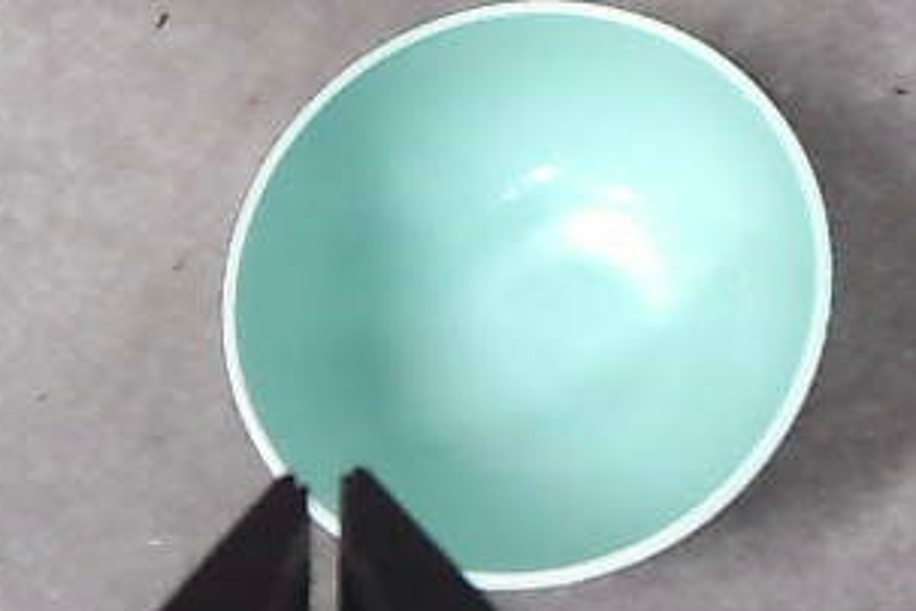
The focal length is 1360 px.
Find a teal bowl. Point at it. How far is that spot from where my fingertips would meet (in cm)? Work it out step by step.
Where the fingertips would meet: pixel (328, 517), depth ≈ 12.3 cm
Teal bowl: pixel (530, 255), depth ≈ 31.7 cm
Ahead = object depth - fingertip depth = 31.7 - 12.3 = 19.4 cm
Right of the fingertips ≈ 4.9 cm
Down from the fingertips ≈ -1.4 cm
Straight-line distance = √(ahead² + right² + down²) = √(19.4² + 4.9² + (-1.4)²) = 20.1 cm
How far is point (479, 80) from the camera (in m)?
0.299
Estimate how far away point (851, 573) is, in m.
0.274
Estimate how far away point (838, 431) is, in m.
0.286
